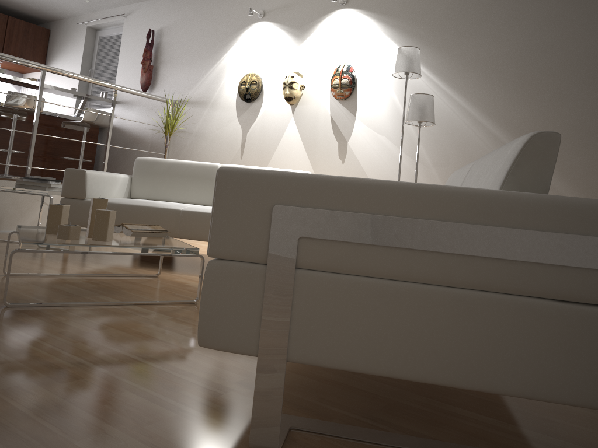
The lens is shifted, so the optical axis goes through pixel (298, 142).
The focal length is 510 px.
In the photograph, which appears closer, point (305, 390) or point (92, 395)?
point (92, 395)

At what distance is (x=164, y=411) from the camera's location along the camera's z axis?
1.19 m

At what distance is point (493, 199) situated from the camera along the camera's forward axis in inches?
40.4

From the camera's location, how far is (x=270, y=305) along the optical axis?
107 cm

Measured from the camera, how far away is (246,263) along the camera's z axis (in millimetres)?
1098

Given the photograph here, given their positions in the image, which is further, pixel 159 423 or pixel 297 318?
pixel 159 423

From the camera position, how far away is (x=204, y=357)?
160cm

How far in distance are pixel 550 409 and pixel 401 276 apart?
31.8 inches

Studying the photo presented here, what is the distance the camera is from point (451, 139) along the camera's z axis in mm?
3954

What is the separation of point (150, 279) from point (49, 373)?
148 cm

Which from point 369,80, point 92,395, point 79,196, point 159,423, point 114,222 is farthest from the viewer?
point 369,80

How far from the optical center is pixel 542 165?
1.17 metres

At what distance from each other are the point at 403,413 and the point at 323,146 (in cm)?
337

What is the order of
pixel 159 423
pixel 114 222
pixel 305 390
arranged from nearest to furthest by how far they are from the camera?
pixel 159 423
pixel 305 390
pixel 114 222

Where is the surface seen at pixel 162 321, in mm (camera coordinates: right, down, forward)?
(-529, 694, 1976)

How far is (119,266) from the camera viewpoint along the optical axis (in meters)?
3.16

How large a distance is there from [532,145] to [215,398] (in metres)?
0.99

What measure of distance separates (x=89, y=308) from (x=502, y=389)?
1.67 metres

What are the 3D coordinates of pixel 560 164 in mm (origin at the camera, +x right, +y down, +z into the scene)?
(1787, 150, 3497)

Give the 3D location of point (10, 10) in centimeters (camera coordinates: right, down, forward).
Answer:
(-415, -189, 736)

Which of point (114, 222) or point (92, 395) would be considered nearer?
point (92, 395)

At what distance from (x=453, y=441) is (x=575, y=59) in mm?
3090

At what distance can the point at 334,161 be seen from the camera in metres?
4.52
